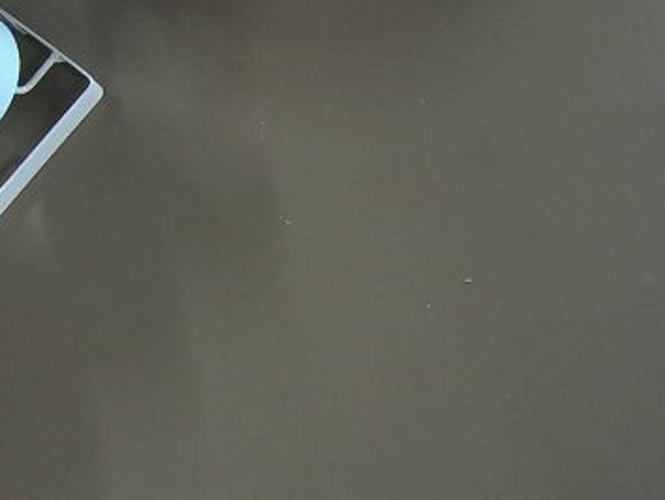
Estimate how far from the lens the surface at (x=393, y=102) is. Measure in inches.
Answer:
About 16.8 inches from the camera.
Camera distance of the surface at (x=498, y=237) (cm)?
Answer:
Estimated at 41.0 centimeters.
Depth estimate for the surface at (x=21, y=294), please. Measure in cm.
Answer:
It's about 42.9 centimeters away.
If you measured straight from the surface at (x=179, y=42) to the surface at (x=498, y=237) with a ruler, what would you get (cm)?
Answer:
About 18.8 centimeters.
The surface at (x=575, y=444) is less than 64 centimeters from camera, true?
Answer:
yes
